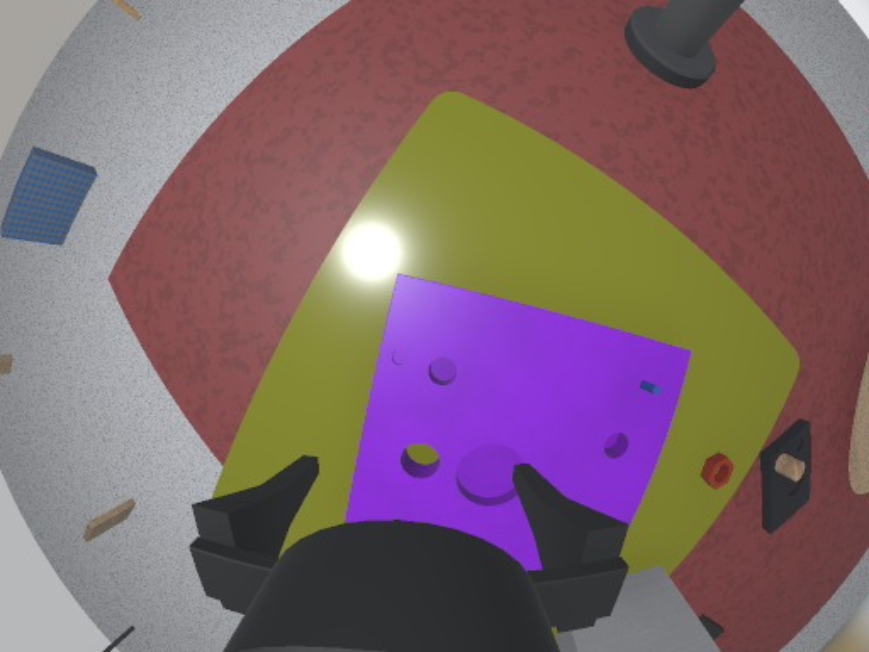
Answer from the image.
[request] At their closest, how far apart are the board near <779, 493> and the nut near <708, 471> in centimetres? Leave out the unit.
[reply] 4.7
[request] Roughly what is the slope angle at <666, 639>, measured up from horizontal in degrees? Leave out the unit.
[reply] 90
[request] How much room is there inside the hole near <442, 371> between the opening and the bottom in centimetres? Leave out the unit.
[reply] 1.5
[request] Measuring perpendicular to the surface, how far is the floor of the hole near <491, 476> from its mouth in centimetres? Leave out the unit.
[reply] 1.2
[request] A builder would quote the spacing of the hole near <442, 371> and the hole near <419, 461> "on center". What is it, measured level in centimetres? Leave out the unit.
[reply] 6.1
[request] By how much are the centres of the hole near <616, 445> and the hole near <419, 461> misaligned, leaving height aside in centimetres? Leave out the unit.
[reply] 13.1
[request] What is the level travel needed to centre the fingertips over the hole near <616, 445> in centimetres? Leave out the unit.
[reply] 12.5
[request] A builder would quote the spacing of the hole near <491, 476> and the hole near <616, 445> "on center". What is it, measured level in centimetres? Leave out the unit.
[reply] 8.6
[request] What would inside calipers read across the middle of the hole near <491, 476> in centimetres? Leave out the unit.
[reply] 4.6
